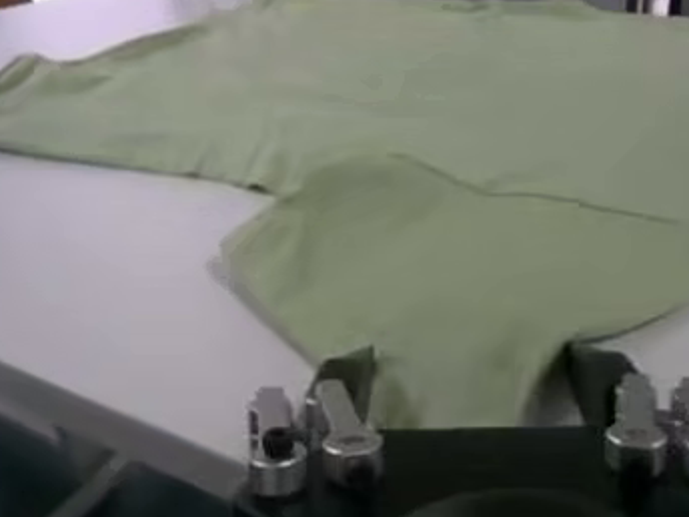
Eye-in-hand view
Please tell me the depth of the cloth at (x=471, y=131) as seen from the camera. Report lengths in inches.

15.8 in.

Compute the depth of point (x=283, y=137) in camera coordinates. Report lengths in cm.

43.1 cm.

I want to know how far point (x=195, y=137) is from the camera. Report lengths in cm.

45.0 cm.

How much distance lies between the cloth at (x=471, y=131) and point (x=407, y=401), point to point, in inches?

8.8 in.

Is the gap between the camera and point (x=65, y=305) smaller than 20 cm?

No.

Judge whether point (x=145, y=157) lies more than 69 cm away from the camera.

No.

